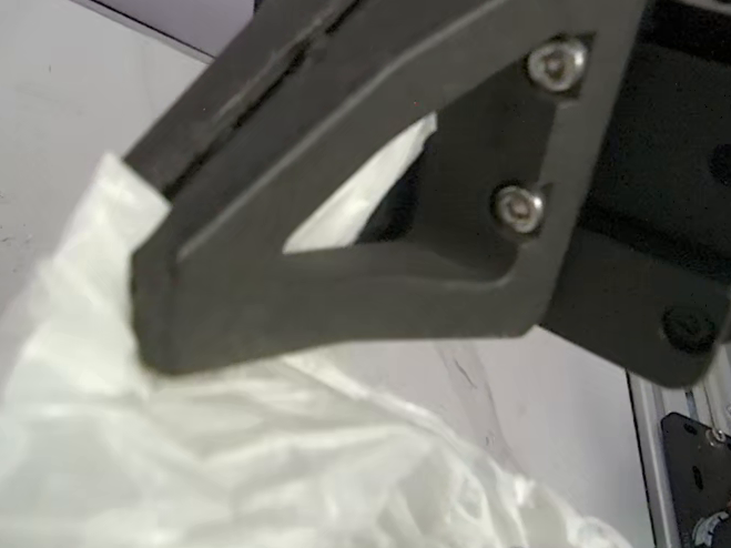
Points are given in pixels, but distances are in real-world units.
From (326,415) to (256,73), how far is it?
4.1 centimetres

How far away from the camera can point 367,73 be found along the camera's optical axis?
0.08m

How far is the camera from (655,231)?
0.12m

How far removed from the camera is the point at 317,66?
0.271 feet

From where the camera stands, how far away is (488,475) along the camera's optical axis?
11.4 cm

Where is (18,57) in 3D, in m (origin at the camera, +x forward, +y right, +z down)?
(0.486, -0.243, -0.141)

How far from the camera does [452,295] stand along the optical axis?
0.360 ft

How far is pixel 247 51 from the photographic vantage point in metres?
0.09

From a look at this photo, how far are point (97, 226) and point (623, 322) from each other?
8.9 centimetres

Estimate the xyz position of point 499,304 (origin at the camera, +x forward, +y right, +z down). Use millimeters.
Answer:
(119, 20, 4)

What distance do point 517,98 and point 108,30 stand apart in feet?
1.68

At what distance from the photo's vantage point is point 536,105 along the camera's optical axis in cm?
10.5

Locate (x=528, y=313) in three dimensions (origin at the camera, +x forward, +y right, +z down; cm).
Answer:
(12.6, 2.5, 0.5)

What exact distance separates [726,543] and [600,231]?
442mm

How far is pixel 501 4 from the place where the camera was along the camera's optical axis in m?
0.09

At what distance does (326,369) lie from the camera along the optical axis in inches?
4.08
